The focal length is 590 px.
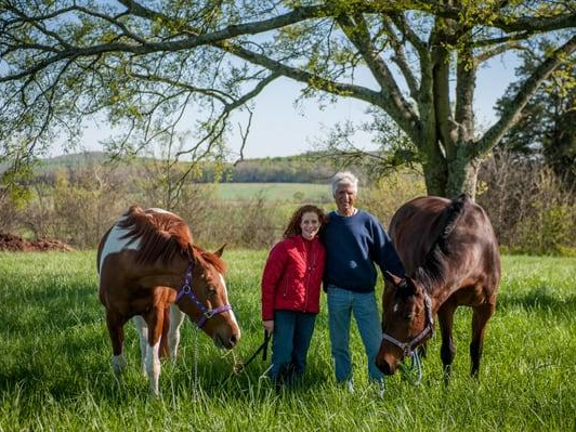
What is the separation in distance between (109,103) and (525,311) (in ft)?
25.7

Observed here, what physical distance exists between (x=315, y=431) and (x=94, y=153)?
93.3 feet

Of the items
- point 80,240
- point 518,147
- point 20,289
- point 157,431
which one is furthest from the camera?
point 518,147

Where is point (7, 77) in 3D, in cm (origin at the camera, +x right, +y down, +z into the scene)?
(-450, -222, 948)

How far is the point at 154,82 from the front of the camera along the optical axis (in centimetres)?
1144

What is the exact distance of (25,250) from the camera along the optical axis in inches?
848

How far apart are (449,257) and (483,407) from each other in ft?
4.80

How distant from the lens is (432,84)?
37.0ft

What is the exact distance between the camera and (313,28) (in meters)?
9.70

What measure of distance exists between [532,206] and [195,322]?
99.7ft

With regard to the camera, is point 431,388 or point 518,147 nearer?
point 431,388

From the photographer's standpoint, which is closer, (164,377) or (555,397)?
(555,397)

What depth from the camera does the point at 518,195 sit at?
33092 mm

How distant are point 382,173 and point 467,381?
881 centimetres

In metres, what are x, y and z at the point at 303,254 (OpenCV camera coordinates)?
(0.13, 0.33, 4.93)

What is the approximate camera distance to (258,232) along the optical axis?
30.4 metres

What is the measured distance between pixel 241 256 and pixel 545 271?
893 cm

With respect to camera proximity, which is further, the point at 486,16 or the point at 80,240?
the point at 80,240

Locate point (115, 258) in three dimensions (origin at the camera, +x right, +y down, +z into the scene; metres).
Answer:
(-1.61, 0.39, 5.50)

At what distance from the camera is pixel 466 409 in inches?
162

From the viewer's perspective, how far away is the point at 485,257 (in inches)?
224

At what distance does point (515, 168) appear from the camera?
33715 mm

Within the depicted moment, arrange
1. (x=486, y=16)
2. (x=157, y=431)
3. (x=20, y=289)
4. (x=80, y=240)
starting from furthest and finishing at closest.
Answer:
(x=80, y=240) → (x=20, y=289) → (x=486, y=16) → (x=157, y=431)
